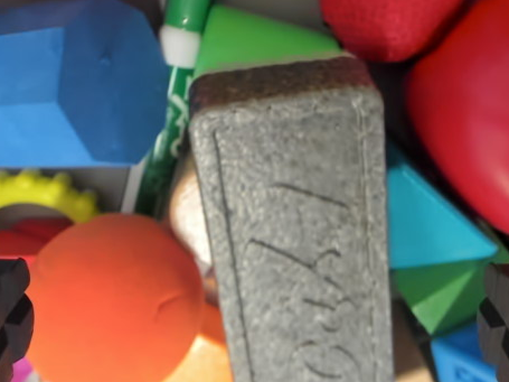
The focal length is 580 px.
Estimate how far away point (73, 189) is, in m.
0.222
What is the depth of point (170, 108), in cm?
20.5
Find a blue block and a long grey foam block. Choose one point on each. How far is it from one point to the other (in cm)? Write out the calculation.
Blue block: at (57, 83), depth ≈ 15.2 cm
Long grey foam block: at (289, 137), depth ≈ 14.7 cm
Gap in the image plane ≈ 6.2 cm
Depth gap = 15.2 - 14.7 = 0.5 cm
Straight-line distance = sqrt(gap in the image plane^2 + depth gap^2) = sqrt(6.2^2 + 0.5^2) = 6.2 cm
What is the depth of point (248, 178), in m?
0.151
